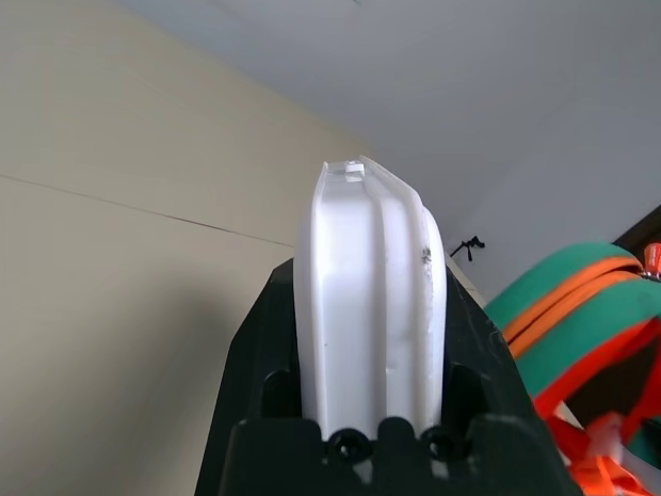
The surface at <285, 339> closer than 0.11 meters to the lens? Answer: Yes
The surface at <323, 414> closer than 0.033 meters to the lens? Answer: No
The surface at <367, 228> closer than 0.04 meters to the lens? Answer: No
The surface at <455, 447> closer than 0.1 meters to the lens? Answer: Yes
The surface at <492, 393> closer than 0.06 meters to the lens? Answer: No
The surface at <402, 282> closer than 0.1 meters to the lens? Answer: Yes
